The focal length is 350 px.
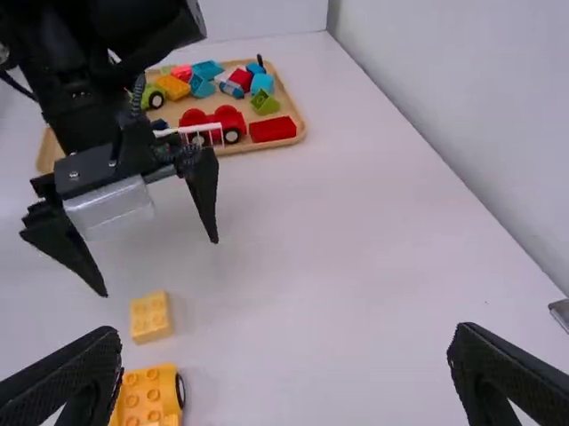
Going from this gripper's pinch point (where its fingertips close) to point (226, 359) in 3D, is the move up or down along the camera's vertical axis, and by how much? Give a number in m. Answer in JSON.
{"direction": "down", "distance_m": 0.094}

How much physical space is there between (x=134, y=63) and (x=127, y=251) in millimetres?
225

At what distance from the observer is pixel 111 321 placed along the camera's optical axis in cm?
33.4

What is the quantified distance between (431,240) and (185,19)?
0.34m

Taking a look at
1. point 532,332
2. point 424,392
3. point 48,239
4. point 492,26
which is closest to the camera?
point 48,239

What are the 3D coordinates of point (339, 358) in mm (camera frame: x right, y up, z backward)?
(49, -130, -317)

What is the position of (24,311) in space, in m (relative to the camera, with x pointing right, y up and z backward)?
(-0.257, -0.093, -0.339)

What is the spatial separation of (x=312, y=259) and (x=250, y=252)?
0.07 m

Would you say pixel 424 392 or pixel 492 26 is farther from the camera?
pixel 492 26

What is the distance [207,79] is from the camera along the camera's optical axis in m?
0.63

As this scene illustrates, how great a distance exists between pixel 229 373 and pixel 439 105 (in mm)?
479

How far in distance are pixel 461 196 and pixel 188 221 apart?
356mm

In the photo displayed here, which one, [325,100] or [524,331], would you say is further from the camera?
[325,100]

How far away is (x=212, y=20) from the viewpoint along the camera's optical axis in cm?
72.6

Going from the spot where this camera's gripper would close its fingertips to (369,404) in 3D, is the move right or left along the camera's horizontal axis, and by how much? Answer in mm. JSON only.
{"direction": "right", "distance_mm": 70}

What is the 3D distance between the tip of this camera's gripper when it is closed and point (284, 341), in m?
0.25

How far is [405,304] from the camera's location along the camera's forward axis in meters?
0.35

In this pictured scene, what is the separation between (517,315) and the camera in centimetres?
35.1

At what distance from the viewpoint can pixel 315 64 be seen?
0.70 meters

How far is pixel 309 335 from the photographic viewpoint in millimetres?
331

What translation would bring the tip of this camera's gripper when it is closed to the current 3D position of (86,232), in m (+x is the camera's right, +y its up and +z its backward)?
(-0.110, 0.026, -0.096)

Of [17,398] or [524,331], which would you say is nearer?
[17,398]

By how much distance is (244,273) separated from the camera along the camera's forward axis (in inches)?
14.73

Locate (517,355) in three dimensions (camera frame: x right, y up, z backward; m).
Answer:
(0.048, -0.028, -0.071)

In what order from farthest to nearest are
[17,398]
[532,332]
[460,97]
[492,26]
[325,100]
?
[325,100], [460,97], [492,26], [532,332], [17,398]

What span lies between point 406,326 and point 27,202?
469 millimetres

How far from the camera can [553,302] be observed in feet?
1.19
